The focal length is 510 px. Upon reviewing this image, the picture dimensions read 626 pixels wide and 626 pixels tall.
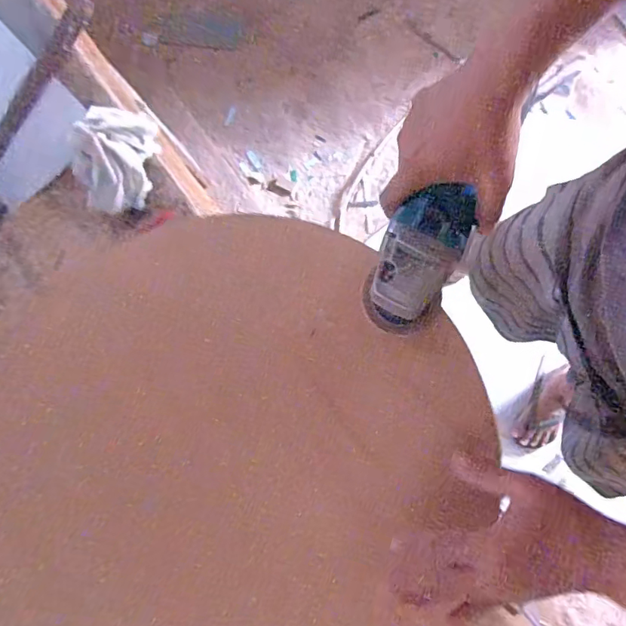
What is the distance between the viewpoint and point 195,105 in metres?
1.46

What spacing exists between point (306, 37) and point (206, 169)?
0.54m

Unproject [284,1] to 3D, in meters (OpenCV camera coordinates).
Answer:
(-0.079, -0.954, 1.565)

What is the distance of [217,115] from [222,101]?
50mm

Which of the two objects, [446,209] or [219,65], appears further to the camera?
[219,65]

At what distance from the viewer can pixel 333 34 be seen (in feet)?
5.03

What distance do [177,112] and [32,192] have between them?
0.88 metres

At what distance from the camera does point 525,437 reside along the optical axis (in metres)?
1.21

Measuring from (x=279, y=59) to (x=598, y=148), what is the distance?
0.97 metres

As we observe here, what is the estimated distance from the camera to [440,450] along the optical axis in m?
0.47

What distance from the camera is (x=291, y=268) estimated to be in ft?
1.78

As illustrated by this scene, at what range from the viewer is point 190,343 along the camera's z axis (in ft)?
1.90

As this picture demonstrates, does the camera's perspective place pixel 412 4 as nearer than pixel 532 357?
No

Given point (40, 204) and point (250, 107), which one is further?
point (250, 107)

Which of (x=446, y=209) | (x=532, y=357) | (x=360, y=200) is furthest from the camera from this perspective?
(x=360, y=200)

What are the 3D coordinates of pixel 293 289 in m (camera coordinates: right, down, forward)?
(-0.017, -0.025, 0.544)

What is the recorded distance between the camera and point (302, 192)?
56.16 inches

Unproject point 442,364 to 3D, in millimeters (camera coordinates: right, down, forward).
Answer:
(130, 52, 496)

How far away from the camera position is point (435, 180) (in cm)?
39.6

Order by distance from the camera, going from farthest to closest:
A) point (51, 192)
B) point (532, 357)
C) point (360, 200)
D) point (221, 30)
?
point (221, 30), point (360, 200), point (532, 357), point (51, 192)

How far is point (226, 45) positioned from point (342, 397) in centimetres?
138.6

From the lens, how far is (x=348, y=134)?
1.44m

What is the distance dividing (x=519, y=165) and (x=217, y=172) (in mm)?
841
